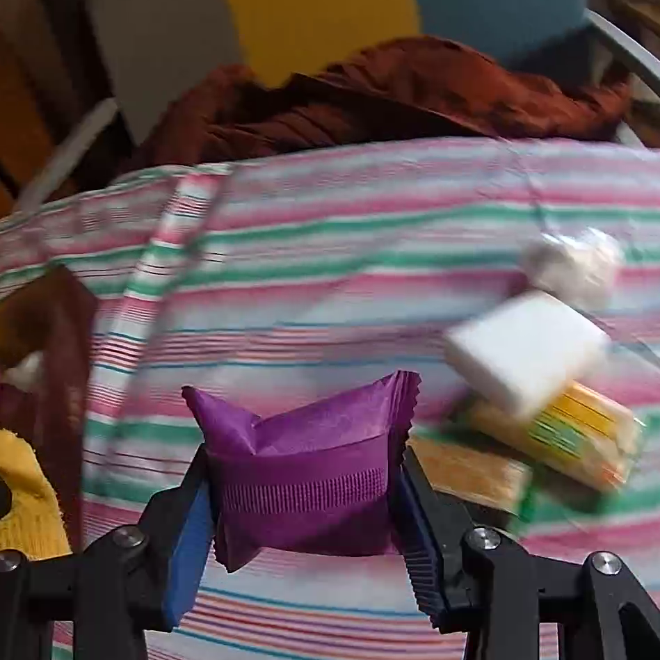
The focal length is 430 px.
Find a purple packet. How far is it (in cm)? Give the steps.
Location: (306, 469)
Endpoints: (209, 479), (401, 465)
Size in the image = sqrt((401 - 209)^2 + (479 - 465)^2) = 193 px
Real size ≈ 4.6 cm
Depth = focal length * real size / size in the image = 430 * 4.6 / 193 = 10.2 cm
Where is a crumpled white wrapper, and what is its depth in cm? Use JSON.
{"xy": [573, 263], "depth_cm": 22.9}
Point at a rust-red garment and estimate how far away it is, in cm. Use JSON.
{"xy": [375, 99], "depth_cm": 43.8}
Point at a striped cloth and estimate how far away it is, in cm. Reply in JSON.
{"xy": [445, 245], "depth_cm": 30.0}
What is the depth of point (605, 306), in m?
0.238
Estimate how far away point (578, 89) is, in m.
0.423
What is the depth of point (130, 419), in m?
0.287
